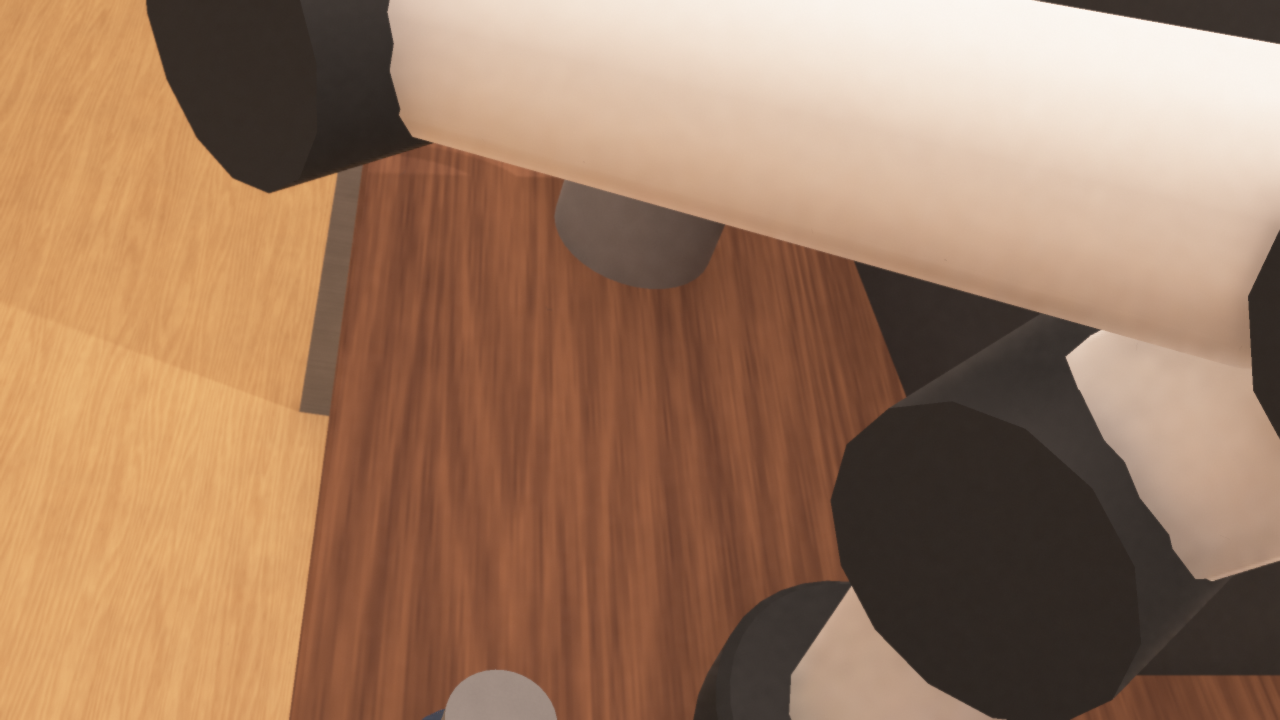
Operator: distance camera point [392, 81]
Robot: 39 centimetres
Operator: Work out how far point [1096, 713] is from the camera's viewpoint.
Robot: 57 centimetres
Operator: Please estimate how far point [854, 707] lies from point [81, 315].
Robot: 121 centimetres
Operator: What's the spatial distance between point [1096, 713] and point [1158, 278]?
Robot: 32 centimetres
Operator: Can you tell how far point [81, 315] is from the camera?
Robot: 145 centimetres
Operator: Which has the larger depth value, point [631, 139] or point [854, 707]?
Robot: point [854, 707]
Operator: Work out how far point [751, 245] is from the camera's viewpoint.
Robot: 72 centimetres
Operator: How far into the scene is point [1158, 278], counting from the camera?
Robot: 30 centimetres
